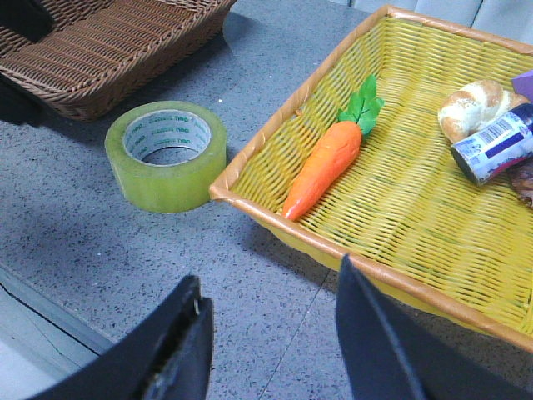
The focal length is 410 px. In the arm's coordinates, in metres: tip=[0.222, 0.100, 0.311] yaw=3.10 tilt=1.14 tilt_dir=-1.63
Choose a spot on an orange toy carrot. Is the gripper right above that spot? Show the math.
Orange toy carrot: pixel (336, 150)
Spot straight below the gripper: below the image
Gap right in the image ~ 0.070 m
Gap up in the image ~ 0.242 m
Image right, in the arm's axes = (cos(yaw), sin(yaw)) = (cos(3.10), sin(3.10)) = (-0.999, 0.042)
Image up, in the arm's axes = (-sin(yaw), cos(yaw)) = (-0.042, -0.999)
Move = gap right * image right + gap up * image up = 0.070 * (-0.999, 0.042) + 0.242 * (-0.042, -0.999) = (-0.080, -0.239) m
Goal = tip + move = (0.222, 0.100) + (-0.080, -0.239) = (0.142, -0.139) m
Length of the move = sqrt((-0.080)**2 + (-0.239)**2) = 0.252 m
Lined up (within 0.02 m)? 0.252 >= 0.02, so no
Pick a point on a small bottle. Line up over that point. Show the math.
Small bottle: pixel (485, 153)
Spot straight below the gripper: below the image
Gap right in the image ~ 0.207 m
Gap up in the image ~ 0.236 m
Image right, in the arm's axes = (cos(yaw), sin(yaw)) = (cos(3.10), sin(3.10)) = (-0.999, 0.042)
Image up, in the arm's axes = (-sin(yaw), cos(yaw)) = (-0.042, -0.999)
Move = gap right * image right + gap up * image up = 0.207 * (-0.999, 0.042) + 0.236 * (-0.042, -0.999) = (-0.217, -0.227) m
Goal = tip + move = (0.222, 0.100) + (-0.217, -0.227) = (0.005, -0.127) m
Length of the move = sqrt((-0.217)**2 + (-0.227)**2) = 0.314 m
Lined up to begin with (within 0.02 m)? 0.314 >= 0.02, so no
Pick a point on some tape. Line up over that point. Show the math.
Tape: pixel (151, 128)
Spot straight below the gripper: below the image
Gap right in the image ~ -0.114 m
Gap up in the image ~ 0.281 m
Image right, in the arm's axes = (cos(yaw), sin(yaw)) = (cos(3.10), sin(3.10)) = (-0.999, 0.042)
Image up, in the arm's axes = (-sin(yaw), cos(yaw)) = (-0.042, -0.999)
Move = gap right * image right + gap up * image up = -0.114 * (-0.999, 0.042) + 0.281 * (-0.042, -0.999) = (0.102, -0.286) m
Goal = tip + move = (0.222, 0.100) + (0.102, -0.286) = (0.324, -0.186) m
Length of the move = sqrt(0.102**2 + (-0.286)**2) = 0.304 m
Lined up to begin with (within 0.02 m)? 0.304 >= 0.02, so no
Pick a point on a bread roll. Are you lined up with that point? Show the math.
Bread roll: pixel (480, 102)
Spot straight below the gripper: below the image
Gap right in the image ~ 0.227 m
Gap up in the image ~ 0.311 m
Image right, in the arm's axes = (cos(yaw), sin(yaw)) = (cos(3.10), sin(3.10)) = (-0.999, 0.042)
Image up, in the arm's axes = (-sin(yaw), cos(yaw)) = (-0.042, -0.999)
Move = gap right * image right + gap up * image up = 0.227 * (-0.999, 0.042) + 0.311 * (-0.042, -0.999) = (-0.240, -0.301) m
Goal = tip + move = (0.222, 0.100) + (-0.240, -0.301) = (-0.018, -0.201) m
Length of the move = sqrt((-0.240)**2 + (-0.301)**2) = 0.385 m
Lined up (within 0.02 m)? 0.385 >= 0.02, so no
